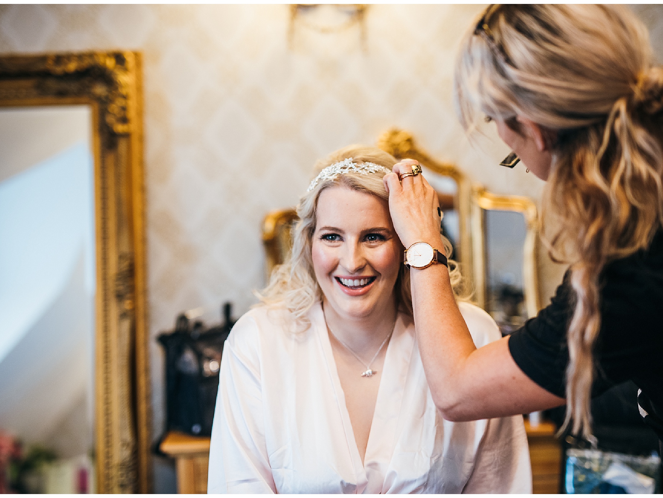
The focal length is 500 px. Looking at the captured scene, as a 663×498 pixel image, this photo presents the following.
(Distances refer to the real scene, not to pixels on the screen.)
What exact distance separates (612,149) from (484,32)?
0.30 metres

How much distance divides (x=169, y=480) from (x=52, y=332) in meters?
0.90

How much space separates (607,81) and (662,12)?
2148 millimetres

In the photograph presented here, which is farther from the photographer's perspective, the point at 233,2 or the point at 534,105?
the point at 233,2

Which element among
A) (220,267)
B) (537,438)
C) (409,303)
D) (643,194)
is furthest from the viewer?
(220,267)

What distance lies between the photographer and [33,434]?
239 centimetres

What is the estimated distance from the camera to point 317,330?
1.45 m

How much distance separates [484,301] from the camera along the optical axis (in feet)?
7.80

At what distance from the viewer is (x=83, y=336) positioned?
2.38 metres

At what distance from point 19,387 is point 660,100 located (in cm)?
269

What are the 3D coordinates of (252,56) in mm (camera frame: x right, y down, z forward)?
(-375, -918, 2405)

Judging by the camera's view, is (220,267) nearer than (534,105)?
No

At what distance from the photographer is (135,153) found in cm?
239

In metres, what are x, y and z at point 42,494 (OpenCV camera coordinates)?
(-1.34, 1.14, 2.37)

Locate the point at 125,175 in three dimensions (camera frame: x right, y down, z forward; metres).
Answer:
(-0.97, -0.35, 2.38)

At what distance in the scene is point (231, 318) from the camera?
239 cm

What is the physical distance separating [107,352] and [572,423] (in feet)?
6.81

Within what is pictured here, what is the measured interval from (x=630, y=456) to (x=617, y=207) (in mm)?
1619

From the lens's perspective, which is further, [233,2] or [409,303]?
[233,2]

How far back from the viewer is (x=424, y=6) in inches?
94.2

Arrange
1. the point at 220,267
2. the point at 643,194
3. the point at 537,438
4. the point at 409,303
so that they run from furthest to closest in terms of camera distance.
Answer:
the point at 220,267 > the point at 537,438 > the point at 409,303 > the point at 643,194

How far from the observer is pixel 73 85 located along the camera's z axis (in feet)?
7.89

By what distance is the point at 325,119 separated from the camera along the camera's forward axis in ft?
7.98
